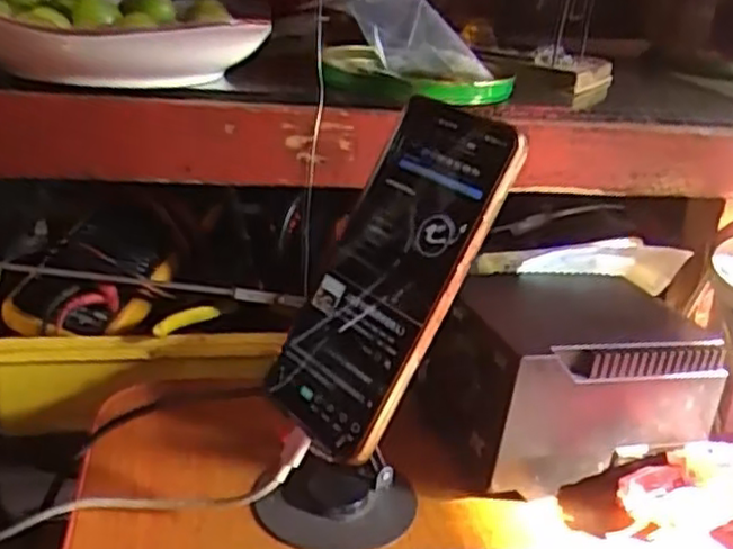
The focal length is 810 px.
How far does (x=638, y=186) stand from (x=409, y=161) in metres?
0.218

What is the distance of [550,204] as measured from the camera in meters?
0.793

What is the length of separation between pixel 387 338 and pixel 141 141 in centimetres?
19.4

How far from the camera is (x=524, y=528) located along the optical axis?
0.408 m

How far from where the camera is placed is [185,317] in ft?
1.868

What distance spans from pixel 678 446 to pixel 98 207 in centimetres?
47.4

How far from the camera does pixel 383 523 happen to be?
0.408 meters

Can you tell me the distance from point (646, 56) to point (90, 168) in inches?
21.32

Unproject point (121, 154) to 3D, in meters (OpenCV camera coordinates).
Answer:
(-0.136, -0.066, 0.453)

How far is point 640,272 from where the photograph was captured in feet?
1.841

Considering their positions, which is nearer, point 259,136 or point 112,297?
point 259,136

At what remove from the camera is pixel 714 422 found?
467 mm

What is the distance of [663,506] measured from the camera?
16.26 inches

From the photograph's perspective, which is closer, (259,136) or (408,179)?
(408,179)

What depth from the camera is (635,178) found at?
20.73 inches

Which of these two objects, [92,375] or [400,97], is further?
[92,375]

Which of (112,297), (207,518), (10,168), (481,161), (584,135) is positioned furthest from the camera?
(112,297)

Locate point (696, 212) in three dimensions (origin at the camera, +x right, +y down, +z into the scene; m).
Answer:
(0.239, -0.045, 0.577)

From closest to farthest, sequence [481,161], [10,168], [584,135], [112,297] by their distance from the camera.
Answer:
[481,161] → [10,168] → [584,135] → [112,297]

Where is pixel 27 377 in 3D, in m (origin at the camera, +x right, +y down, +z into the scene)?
(-0.218, 0.066, 0.529)

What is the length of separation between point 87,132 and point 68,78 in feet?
0.097

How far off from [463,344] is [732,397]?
16.9 centimetres

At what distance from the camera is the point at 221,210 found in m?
0.638
